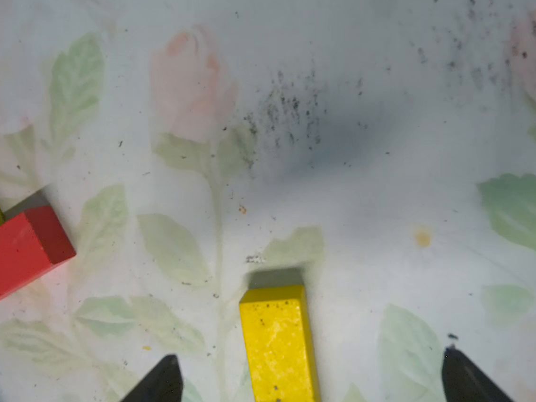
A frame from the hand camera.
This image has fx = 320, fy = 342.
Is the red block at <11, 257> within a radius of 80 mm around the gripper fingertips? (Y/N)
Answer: N
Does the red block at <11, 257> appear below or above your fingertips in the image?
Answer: above
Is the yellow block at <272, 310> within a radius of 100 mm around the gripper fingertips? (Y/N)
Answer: Y
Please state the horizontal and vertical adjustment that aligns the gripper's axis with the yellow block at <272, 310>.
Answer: 13 mm left, 27 mm down
